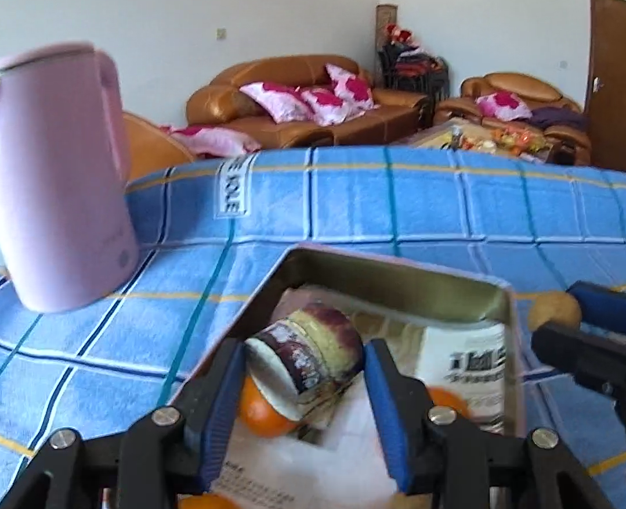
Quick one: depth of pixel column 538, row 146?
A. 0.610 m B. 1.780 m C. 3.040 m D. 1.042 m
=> B
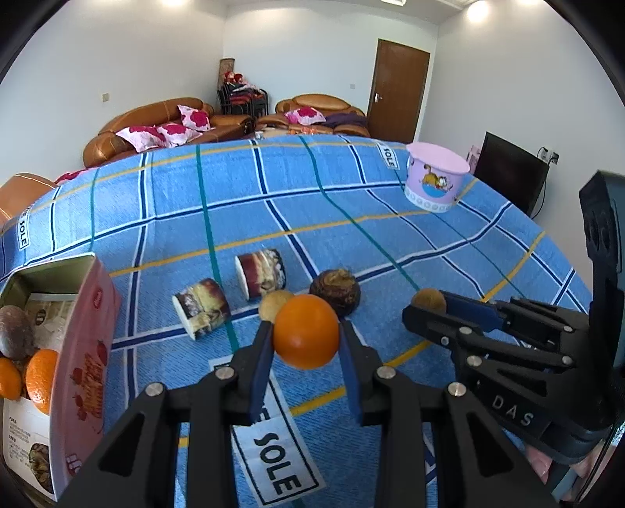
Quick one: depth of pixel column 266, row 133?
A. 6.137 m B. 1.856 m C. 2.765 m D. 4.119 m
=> B
